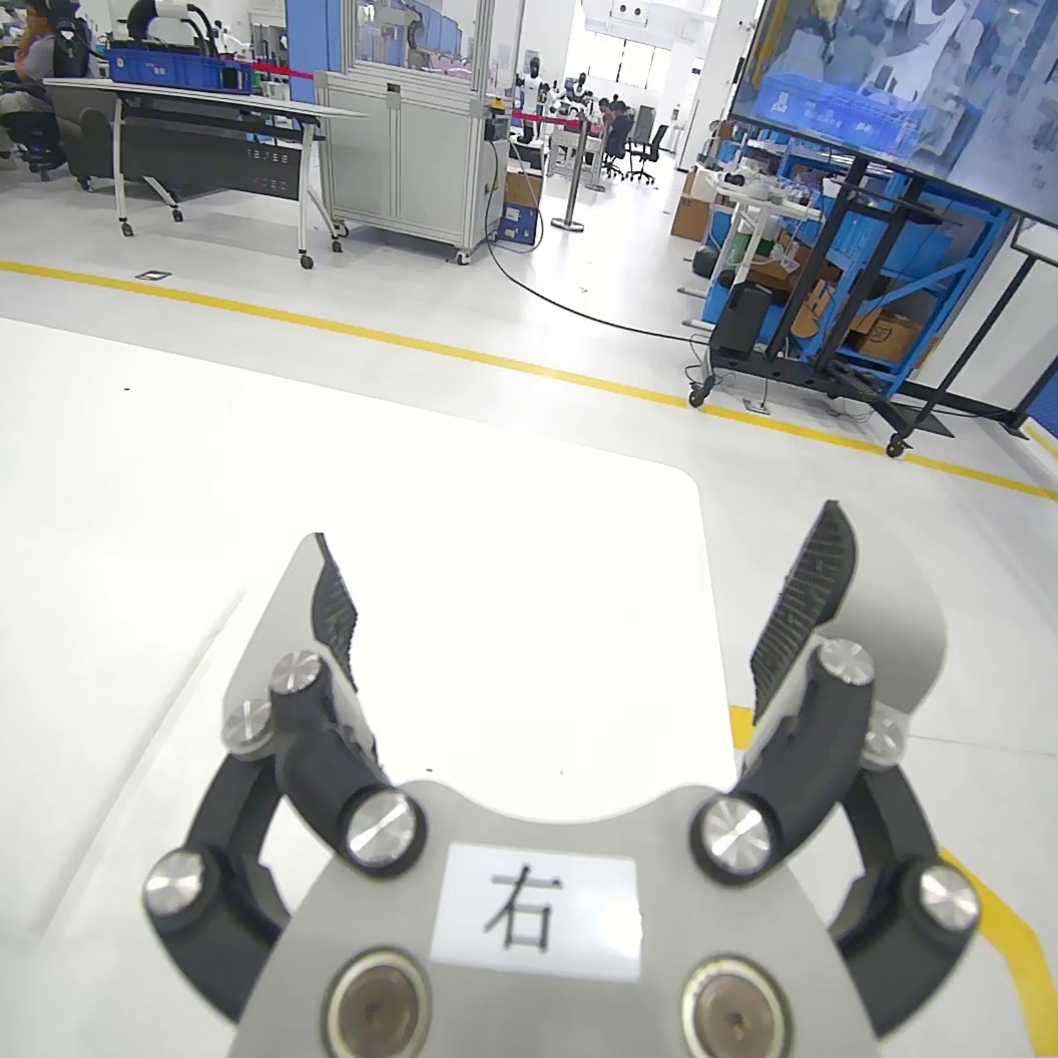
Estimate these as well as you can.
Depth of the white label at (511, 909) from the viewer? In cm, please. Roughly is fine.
5 centimetres.
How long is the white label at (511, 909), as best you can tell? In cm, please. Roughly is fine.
2 centimetres.
